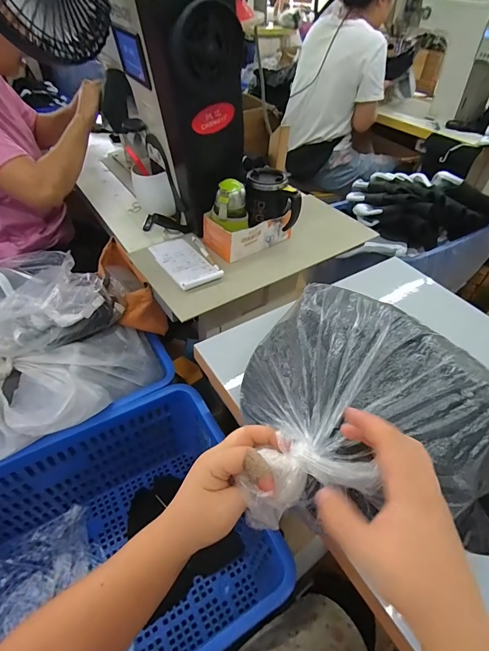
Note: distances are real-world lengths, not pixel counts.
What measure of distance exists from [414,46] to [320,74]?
46.5 centimetres

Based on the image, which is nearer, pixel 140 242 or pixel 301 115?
pixel 140 242

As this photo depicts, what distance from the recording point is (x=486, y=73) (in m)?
1.363

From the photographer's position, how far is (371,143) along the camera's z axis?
1.831 m

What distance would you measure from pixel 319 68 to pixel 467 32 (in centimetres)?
55.9

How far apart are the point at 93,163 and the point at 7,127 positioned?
318 millimetres

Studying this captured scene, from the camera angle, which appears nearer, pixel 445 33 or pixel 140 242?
pixel 140 242

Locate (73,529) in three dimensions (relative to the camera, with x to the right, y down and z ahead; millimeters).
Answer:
(-382, 457, 748)

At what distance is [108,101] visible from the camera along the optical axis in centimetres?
82.5

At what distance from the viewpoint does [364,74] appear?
1.364 m

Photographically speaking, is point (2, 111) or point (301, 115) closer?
point (2, 111)

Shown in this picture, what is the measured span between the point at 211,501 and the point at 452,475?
21.7 cm

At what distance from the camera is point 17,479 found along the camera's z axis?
61.0cm

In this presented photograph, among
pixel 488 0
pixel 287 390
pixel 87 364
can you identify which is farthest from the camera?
pixel 488 0

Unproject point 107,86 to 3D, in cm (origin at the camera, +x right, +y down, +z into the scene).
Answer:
(-32.2, -56.1, 80.4)

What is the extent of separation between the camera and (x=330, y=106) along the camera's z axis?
1.452 m

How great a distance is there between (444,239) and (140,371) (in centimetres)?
124.9

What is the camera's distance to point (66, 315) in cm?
63.7

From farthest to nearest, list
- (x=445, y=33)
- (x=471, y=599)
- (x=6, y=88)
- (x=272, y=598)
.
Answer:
1. (x=445, y=33)
2. (x=6, y=88)
3. (x=272, y=598)
4. (x=471, y=599)

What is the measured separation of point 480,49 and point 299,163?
753 millimetres

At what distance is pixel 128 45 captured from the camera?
2.035 feet

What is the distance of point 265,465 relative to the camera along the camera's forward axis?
292mm

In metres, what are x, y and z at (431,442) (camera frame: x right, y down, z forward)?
(0.171, 0.107, 0.312)
